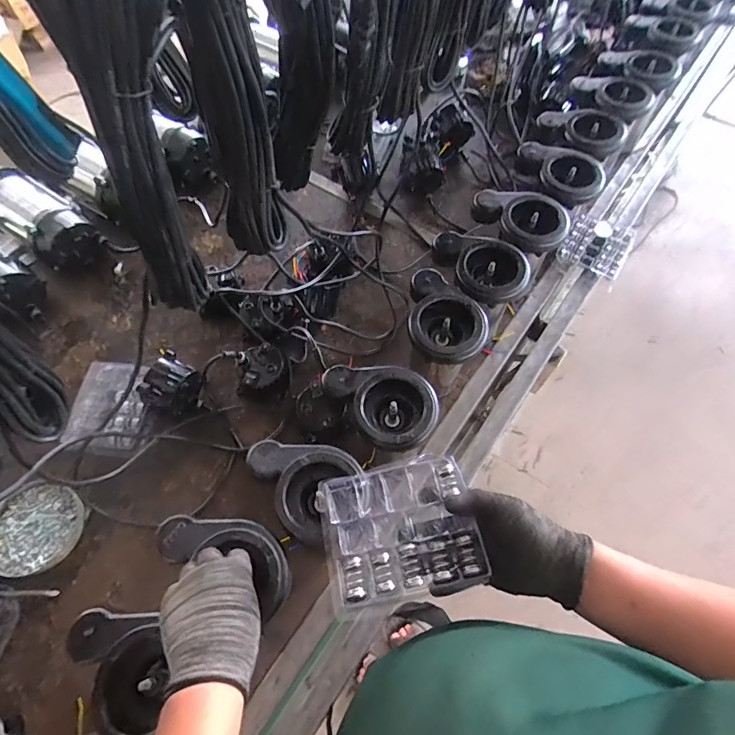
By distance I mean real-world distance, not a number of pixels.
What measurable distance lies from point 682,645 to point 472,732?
229 millimetres

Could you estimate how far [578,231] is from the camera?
997mm

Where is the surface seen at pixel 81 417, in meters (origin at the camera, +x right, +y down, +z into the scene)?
(-0.500, 0.087, 0.782)

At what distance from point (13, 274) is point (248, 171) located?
659 mm

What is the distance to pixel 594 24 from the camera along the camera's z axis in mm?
1357

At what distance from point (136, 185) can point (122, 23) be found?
11.9 centimetres

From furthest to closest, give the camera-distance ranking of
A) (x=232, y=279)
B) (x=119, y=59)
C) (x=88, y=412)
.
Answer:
(x=232, y=279) > (x=88, y=412) > (x=119, y=59)

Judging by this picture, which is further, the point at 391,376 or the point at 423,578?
the point at 391,376

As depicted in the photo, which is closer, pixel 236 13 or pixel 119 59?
pixel 119 59

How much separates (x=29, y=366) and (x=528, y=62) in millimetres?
1273

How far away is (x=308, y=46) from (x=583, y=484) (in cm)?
161.4

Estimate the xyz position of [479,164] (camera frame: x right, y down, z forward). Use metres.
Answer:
(0.281, -0.508, 1.117)

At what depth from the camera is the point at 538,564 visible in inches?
17.71

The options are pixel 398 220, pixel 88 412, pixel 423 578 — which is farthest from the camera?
pixel 398 220

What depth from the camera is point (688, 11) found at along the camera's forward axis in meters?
1.167

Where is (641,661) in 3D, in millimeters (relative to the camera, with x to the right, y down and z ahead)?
(217, 232, 353)

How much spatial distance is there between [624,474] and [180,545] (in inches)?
65.31

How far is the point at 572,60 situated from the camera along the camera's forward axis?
1.165m

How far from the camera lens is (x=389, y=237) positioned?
3.379ft

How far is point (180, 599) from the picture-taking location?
0.429 metres

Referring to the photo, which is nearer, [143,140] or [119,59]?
[119,59]

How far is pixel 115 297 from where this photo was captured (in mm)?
934

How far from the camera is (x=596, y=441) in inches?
71.03
